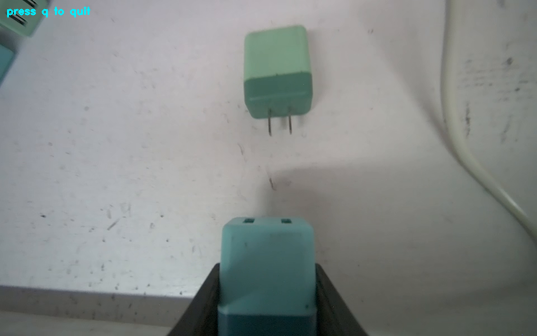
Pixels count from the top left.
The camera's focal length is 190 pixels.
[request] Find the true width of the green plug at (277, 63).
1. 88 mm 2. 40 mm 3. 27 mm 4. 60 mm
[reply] 2.
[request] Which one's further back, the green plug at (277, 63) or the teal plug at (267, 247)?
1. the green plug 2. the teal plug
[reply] 1.
